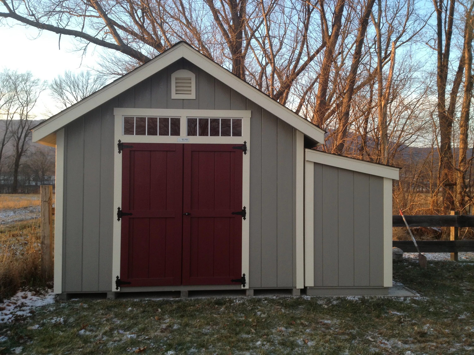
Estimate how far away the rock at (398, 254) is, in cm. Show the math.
Edge pixels: (397, 247), (397, 261)
Actual span: about 31.0 cm
Apparent span = 261 - 247 = 14 px
Focal length: about 350 px
Depth = focal length * actual span / apparent span = 350 * 31.0 / 14 = 775.0 cm
